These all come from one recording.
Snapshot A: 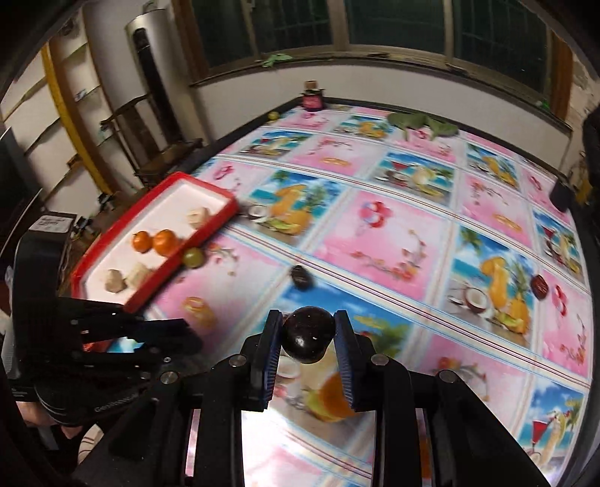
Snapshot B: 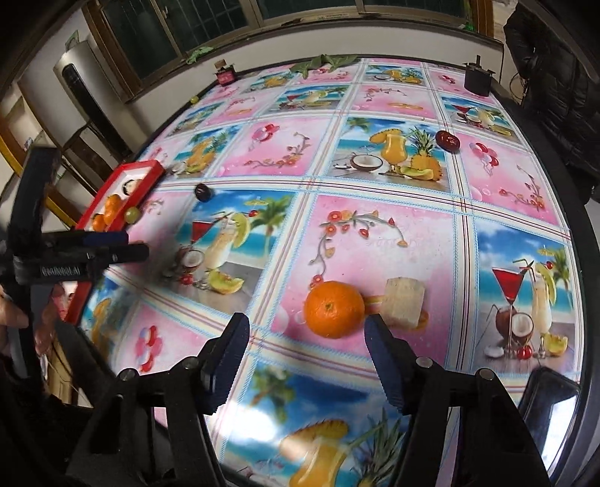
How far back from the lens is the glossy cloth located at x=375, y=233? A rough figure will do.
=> 18 centimetres or so.
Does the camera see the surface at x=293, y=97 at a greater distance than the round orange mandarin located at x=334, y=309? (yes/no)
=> yes
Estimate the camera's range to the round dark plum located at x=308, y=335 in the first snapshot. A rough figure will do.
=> 11 centimetres.
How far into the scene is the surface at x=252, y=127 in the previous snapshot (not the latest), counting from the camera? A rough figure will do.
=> It's roughly 53 centimetres from the lens.
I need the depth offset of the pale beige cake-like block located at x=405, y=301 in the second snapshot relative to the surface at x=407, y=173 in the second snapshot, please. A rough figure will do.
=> Depth difference is -8 centimetres.
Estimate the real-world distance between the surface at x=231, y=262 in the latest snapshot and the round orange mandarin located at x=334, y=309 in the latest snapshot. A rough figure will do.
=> I get 11 centimetres.
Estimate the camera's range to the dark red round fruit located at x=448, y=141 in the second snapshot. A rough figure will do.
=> About 19 centimetres from the camera.
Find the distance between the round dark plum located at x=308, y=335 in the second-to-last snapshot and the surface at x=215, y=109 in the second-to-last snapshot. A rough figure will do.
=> Looks like 217 centimetres.
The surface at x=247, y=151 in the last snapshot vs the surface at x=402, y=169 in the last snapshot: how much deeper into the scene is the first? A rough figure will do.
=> My estimate is 7 centimetres.
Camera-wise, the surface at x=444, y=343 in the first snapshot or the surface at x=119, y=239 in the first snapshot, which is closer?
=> The surface at x=444, y=343 in the first snapshot, it seems.
